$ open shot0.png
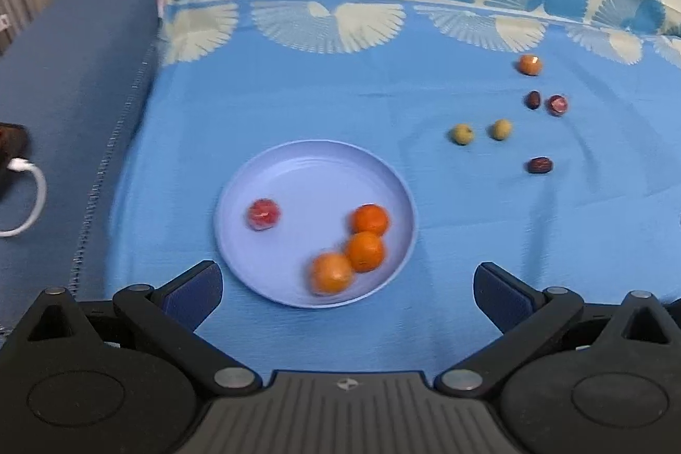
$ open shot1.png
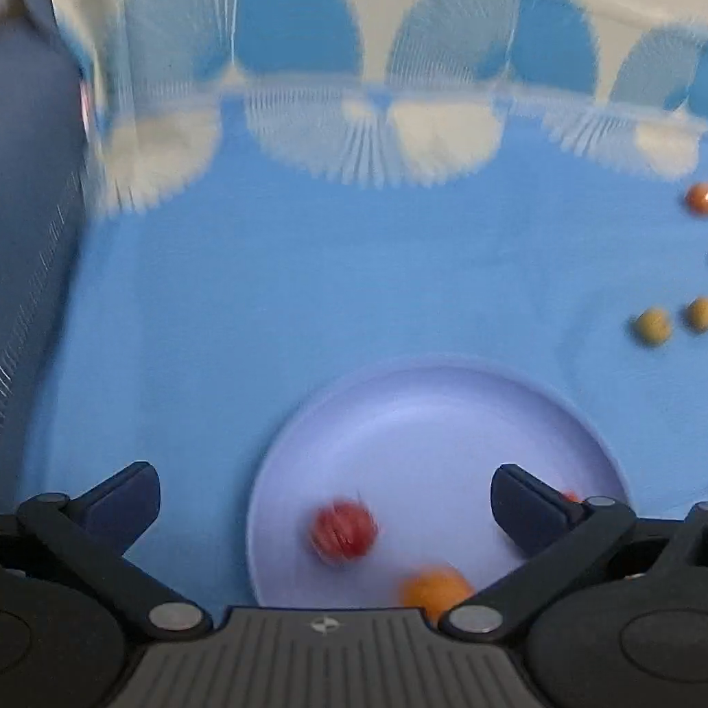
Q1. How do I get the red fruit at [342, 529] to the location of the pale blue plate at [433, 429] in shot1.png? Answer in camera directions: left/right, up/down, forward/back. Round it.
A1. 5 cm right, 4 cm up, 5 cm forward

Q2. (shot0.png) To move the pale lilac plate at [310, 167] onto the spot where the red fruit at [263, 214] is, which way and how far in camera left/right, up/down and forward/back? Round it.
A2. 4 cm left, 5 cm down, 6 cm back

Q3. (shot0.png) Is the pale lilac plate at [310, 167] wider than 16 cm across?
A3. yes

